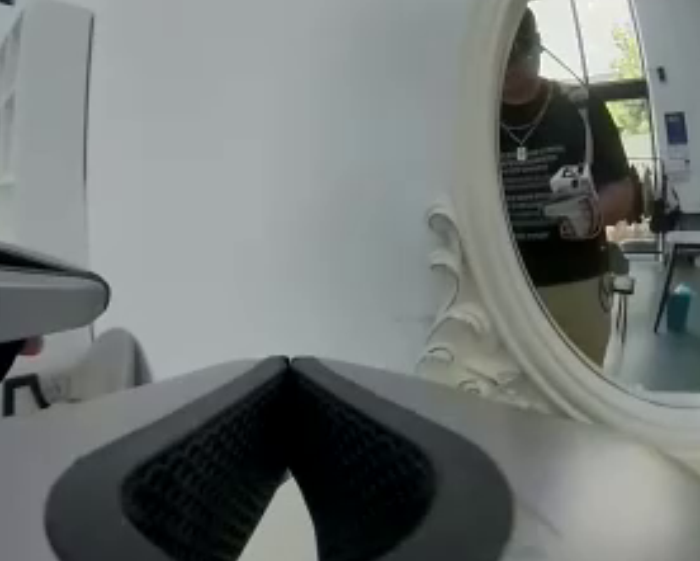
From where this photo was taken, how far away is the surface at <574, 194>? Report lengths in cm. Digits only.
40.8
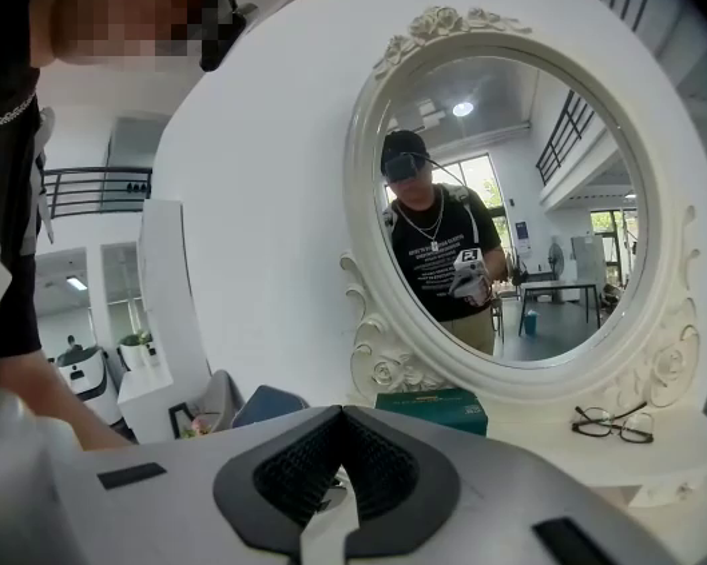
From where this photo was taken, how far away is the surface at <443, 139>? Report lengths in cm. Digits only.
29.9
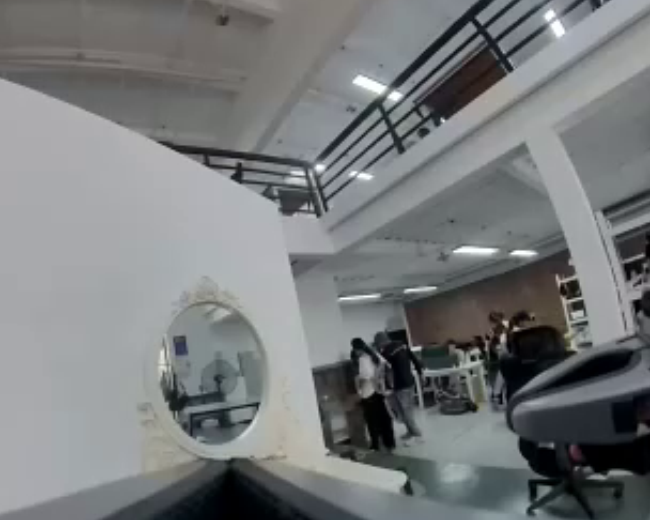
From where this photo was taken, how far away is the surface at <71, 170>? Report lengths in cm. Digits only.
107.2
